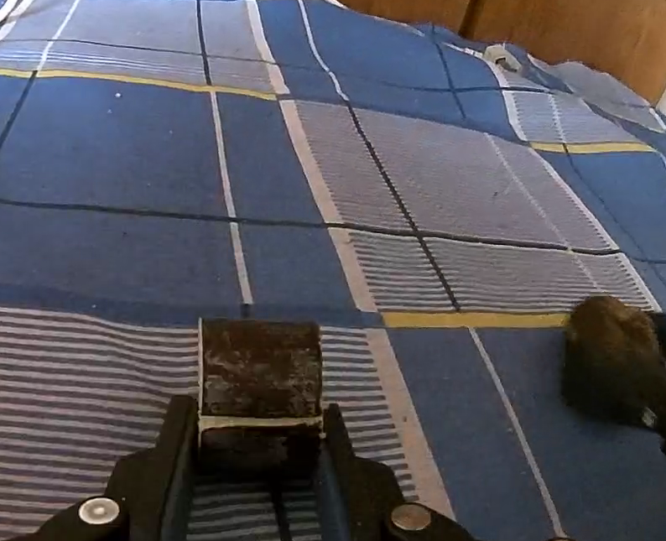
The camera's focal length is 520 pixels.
The spot at pixel (346,466) is less than 0.06 metres from camera, true?

No

The spot at pixel (76,106) is it farther from camera than the spot at pixel (424,319)?

Yes

Hey, which is nearer the camera, the spot at pixel (249,205) or the spot at pixel (590,522)?

The spot at pixel (590,522)

The spot at pixel (76,106) is how far from the spot at pixel (424,319)? Measure in metres.

0.179 metres

